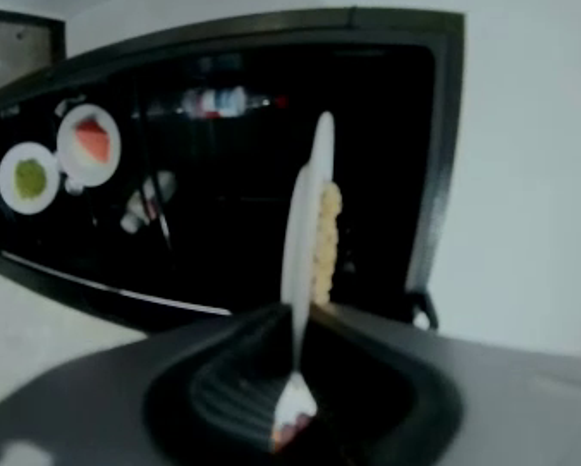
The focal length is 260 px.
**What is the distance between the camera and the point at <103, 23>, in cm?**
49.0 cm

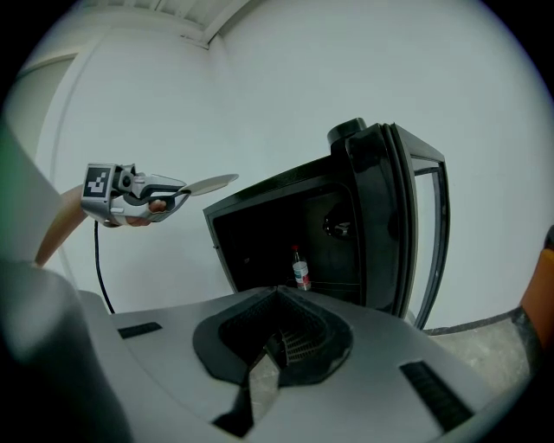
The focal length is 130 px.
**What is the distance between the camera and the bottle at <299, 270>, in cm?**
52.3 cm

